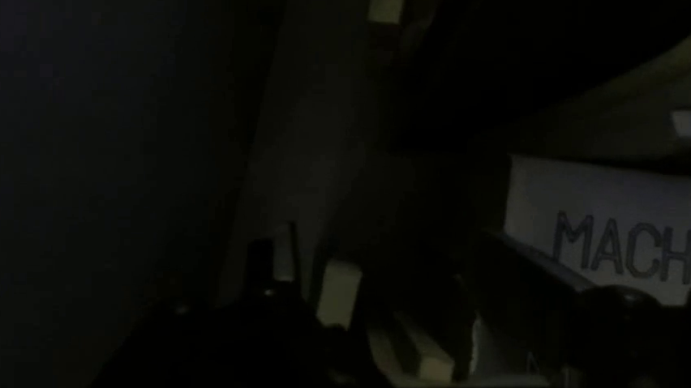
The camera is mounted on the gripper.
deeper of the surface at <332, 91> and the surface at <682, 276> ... The surface at <332, 91>
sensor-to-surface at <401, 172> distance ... 32.3 cm
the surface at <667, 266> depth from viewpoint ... 16.2 cm
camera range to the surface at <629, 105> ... 14.4 cm
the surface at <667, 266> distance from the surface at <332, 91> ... 20.4 cm
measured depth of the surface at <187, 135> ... 19.2 cm
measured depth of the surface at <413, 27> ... 21.8 cm
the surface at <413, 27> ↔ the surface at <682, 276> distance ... 12.1 cm
